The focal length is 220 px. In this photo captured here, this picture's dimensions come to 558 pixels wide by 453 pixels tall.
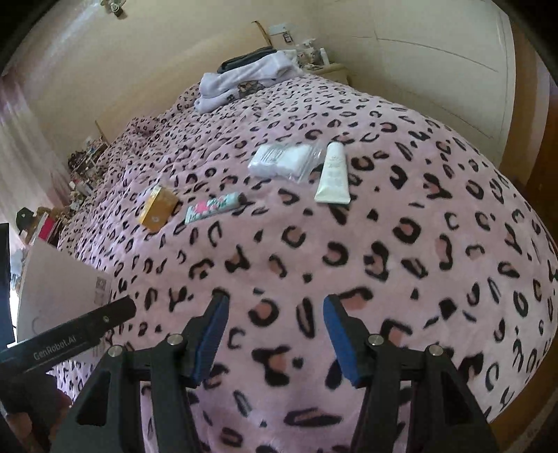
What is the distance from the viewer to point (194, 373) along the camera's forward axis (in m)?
0.064

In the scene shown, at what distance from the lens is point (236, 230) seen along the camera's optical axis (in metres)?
0.291

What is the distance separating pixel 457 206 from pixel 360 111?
0.951ft

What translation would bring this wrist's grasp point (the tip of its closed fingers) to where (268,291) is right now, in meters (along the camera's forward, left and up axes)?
(0.112, 0.009, -0.022)

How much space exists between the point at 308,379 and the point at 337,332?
0.117 metres

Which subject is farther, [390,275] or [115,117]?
[115,117]

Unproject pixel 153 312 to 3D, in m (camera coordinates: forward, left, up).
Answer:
(0.273, 0.182, -0.107)

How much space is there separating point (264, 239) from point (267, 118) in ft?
1.278

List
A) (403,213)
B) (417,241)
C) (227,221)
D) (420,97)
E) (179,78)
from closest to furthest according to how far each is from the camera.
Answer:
(417,241)
(403,213)
(227,221)
(420,97)
(179,78)

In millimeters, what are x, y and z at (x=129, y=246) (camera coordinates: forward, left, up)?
(386, 313, -13)

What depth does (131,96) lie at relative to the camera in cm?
116.7

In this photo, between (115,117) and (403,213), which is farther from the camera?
(115,117)

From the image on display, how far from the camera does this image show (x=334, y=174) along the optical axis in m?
0.267

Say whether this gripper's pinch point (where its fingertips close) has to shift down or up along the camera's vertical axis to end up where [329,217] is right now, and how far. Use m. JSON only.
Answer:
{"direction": "up", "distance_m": 0.065}

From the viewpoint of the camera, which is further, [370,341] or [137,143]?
[137,143]

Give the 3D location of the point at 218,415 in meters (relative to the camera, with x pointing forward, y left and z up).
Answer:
(0.168, 0.061, -0.188)

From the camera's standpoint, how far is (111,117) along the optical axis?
1215mm

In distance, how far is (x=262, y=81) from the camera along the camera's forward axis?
77.2cm

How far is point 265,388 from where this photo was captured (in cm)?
17.6

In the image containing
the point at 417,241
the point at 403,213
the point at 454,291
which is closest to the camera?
the point at 454,291

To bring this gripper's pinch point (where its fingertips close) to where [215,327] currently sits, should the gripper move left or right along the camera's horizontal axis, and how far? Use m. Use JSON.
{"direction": "left", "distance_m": 0.030}

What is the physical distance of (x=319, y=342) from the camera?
0.189 m

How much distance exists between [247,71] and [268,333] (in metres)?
1.005

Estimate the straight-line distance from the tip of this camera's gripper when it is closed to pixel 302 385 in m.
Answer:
0.112

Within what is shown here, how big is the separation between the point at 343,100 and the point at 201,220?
44.5 cm

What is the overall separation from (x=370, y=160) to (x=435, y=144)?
13.1 centimetres

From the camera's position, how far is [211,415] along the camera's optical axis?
6.69 inches
